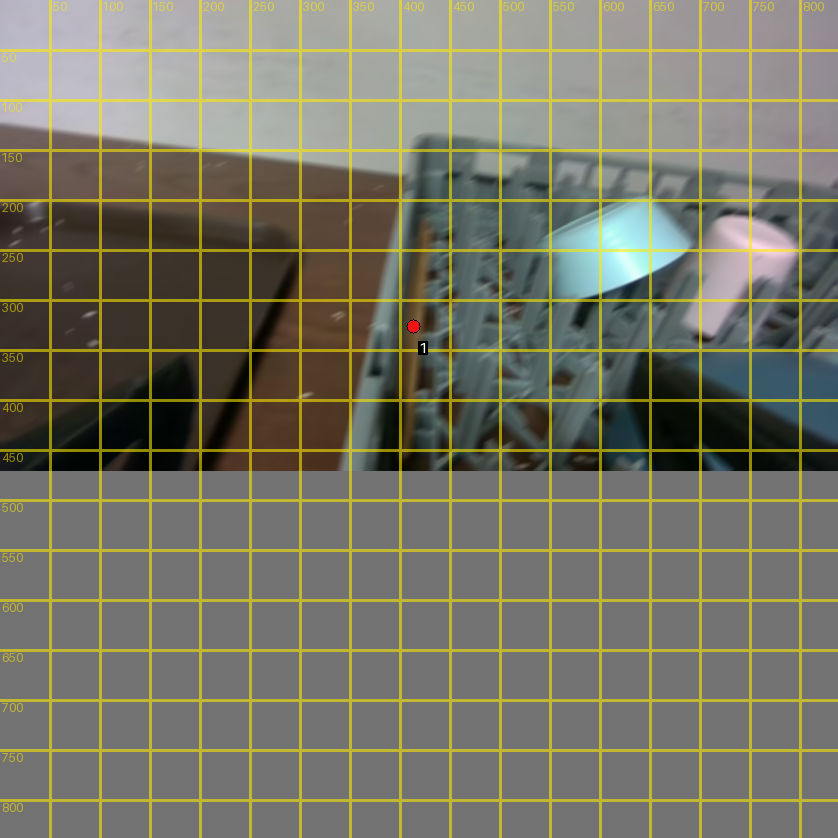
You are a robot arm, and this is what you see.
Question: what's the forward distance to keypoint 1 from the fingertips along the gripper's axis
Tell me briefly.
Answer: Something like 18.8 cm.

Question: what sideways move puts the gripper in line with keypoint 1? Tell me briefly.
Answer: Roughly 0.3 cm left for keypoint 1.

